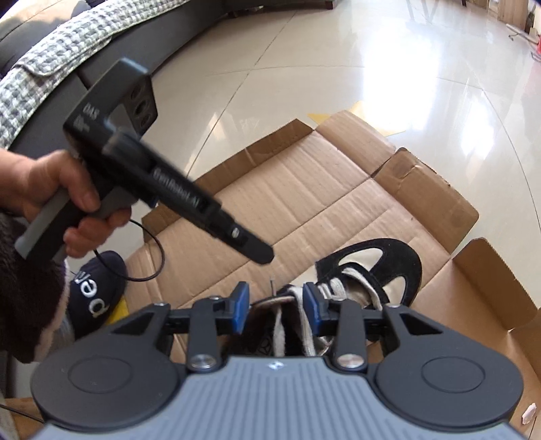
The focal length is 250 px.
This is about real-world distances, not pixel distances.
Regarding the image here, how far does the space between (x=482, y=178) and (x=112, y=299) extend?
23.13 inches

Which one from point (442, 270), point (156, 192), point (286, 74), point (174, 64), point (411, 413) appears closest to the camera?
point (411, 413)

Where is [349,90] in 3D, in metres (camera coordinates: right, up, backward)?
(0.142, 0.274, -0.440)

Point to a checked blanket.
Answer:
[51,61]

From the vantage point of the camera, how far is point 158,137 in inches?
19.26

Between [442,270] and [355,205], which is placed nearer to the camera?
[442,270]

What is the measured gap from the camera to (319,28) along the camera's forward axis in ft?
2.16

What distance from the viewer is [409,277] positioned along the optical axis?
21.1 cm

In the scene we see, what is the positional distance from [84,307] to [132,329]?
0.31 m

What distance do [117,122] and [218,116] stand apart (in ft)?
1.16

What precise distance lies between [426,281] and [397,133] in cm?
24.5

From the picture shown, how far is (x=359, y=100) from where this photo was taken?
0.42 meters

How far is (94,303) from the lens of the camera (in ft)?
0.90

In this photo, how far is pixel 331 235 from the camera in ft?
0.97

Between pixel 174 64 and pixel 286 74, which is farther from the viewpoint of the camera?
pixel 174 64

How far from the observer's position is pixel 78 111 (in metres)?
0.12

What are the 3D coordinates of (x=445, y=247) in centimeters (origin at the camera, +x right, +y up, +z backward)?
(20.1, -2.6, -25.6)

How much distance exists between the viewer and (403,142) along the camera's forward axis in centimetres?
35.1
